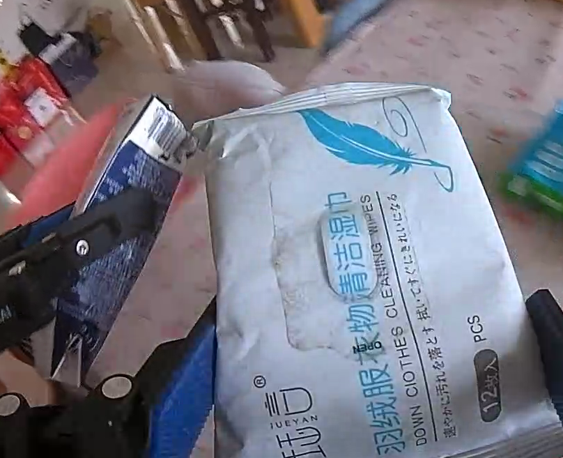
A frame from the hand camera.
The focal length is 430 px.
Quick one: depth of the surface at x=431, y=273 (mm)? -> 100 millimetres
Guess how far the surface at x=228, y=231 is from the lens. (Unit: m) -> 0.114 metres
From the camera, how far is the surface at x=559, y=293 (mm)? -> 166 millimetres
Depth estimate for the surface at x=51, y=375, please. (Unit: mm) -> 157 millimetres
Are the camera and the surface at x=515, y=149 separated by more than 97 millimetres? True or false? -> True
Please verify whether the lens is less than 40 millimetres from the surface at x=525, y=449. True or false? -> False
